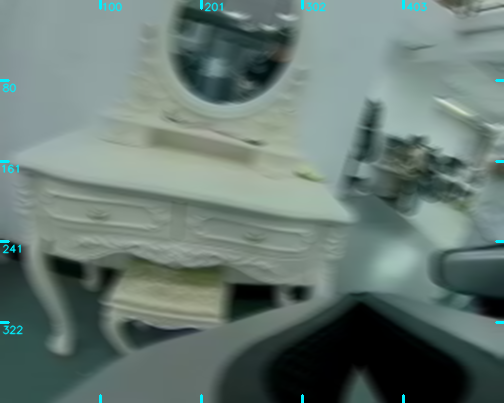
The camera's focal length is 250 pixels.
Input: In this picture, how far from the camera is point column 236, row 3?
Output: 2.7 feet.
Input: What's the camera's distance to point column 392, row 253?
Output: 6.2 feet, roughly.
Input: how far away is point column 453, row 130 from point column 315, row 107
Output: Around 14.0 feet.
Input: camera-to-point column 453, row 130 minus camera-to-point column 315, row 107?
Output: Roughly 8.0 feet farther from the camera.
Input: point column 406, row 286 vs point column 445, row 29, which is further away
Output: I think point column 445, row 29.
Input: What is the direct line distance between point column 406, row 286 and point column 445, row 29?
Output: Approximately 10.8 feet.
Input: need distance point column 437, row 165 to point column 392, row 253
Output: I get 7.7 feet.
